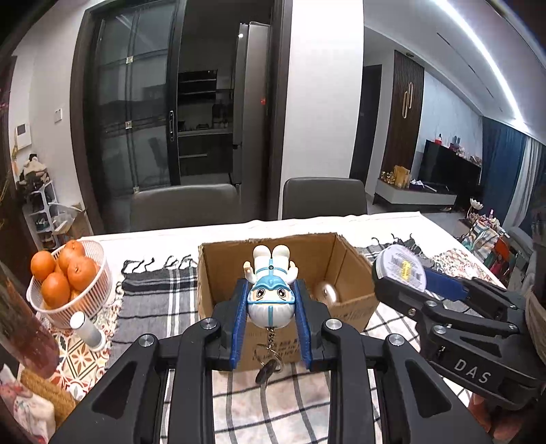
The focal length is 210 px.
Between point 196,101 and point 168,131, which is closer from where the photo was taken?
point 168,131

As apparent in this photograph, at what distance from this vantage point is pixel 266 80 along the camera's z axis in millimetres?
1272

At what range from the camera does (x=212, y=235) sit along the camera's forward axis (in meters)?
0.592

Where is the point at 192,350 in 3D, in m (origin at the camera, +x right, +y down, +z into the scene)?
(-0.027, 0.042, 0.062)

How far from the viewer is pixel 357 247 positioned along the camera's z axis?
1.900 ft

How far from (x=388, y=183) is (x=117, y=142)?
117.57 inches

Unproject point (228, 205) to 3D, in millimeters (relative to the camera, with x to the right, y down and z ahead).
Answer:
(-131, -83, 647)

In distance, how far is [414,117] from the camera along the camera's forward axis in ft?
7.029

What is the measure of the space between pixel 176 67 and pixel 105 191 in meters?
1.077

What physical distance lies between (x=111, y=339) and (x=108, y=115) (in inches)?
59.94

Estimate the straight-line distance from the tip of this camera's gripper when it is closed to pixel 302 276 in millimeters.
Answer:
268

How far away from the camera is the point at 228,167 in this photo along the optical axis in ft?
10.526

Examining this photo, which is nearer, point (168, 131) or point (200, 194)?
point (200, 194)

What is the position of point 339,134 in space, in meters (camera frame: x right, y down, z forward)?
(0.522, -0.737, 1.405)

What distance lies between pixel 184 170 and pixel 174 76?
7.233 feet

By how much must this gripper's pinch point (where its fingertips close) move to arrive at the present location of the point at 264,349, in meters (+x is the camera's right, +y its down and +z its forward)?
(-0.008, 0.114, 0.105)

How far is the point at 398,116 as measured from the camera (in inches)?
83.42

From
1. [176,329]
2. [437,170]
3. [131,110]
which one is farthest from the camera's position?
[437,170]

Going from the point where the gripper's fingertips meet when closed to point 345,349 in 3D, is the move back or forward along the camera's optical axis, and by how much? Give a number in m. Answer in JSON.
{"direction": "back", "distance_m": 0.068}

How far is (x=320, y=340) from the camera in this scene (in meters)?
0.073

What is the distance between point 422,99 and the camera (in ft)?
6.430

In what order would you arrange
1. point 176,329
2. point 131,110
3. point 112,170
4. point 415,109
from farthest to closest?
point 415,109, point 112,170, point 131,110, point 176,329

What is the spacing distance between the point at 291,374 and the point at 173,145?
4.787 ft

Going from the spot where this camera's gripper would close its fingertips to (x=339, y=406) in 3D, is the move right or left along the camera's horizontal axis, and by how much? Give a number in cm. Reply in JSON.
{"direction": "right", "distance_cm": 1.9}

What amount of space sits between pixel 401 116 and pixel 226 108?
268.4 cm

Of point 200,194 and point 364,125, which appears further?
point 364,125

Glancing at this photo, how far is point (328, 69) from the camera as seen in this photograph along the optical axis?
3.640 ft
